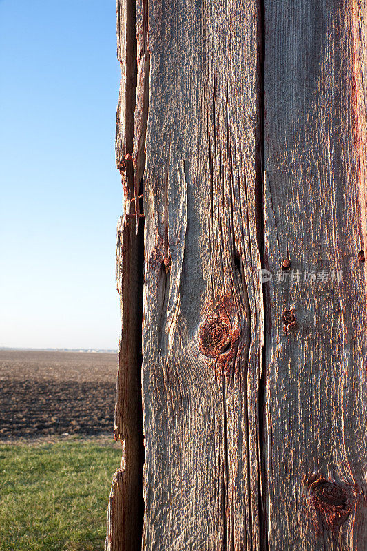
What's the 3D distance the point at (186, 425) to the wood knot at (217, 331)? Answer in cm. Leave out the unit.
11.5
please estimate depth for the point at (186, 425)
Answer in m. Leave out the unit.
0.668
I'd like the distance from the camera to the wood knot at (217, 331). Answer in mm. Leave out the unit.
679
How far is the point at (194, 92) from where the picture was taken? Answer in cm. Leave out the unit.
71.8
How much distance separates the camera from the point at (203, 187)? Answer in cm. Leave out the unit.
70.1
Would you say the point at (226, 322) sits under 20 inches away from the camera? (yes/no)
No
